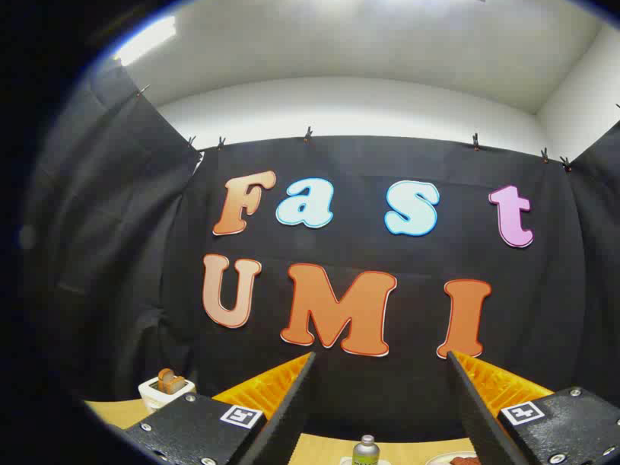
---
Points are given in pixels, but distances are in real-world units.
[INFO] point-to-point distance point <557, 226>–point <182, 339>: 162 centimetres
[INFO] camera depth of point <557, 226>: 57 centimetres
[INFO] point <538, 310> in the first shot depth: 50 centimetres
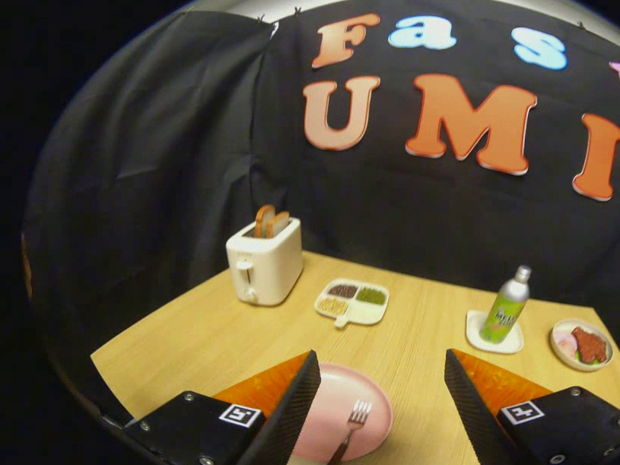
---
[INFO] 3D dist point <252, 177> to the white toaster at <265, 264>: 62 centimetres
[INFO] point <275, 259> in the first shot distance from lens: 86 centimetres
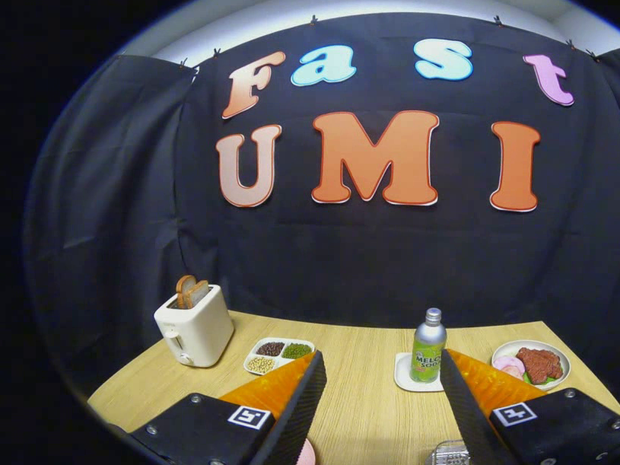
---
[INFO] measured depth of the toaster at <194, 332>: 49 centimetres
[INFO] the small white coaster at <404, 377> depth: 41 centimetres
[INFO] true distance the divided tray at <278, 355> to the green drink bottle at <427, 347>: 37 centimetres
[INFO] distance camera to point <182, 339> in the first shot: 91 centimetres
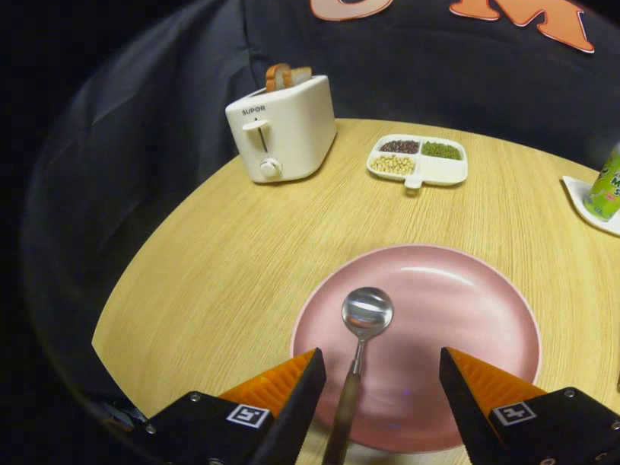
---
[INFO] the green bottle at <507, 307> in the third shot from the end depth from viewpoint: 32 centimetres
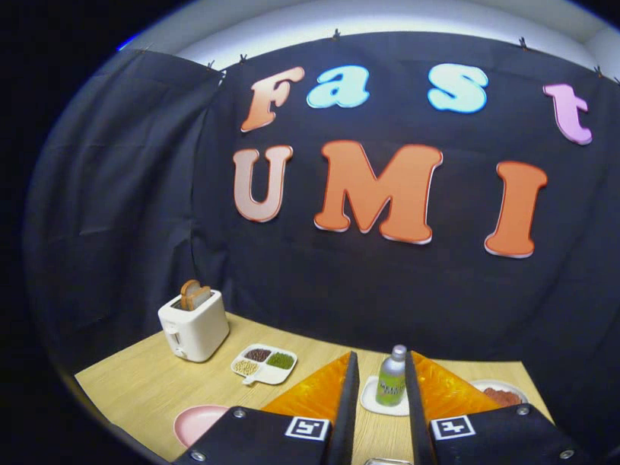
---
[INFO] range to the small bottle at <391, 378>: 37 centimetres
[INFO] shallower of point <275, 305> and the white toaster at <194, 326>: the white toaster at <194, 326>
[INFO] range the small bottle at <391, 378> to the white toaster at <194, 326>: 49 centimetres
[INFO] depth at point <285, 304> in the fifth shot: 91 centimetres
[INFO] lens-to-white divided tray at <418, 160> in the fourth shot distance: 36 centimetres
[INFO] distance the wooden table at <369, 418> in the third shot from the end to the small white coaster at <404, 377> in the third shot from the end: 14 centimetres
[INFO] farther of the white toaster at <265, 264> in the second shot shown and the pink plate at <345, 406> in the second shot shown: the white toaster
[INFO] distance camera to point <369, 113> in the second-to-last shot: 66 centimetres
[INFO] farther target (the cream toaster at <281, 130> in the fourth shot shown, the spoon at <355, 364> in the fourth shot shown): the cream toaster
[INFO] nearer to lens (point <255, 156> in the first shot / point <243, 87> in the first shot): point <255, 156> in the first shot
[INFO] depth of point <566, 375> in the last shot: 36 centimetres
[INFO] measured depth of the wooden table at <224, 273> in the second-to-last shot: 30 centimetres
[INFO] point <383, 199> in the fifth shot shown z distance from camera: 64 centimetres
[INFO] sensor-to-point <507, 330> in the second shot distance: 34 centimetres
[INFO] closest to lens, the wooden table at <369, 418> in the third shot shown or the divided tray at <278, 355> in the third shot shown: the wooden table
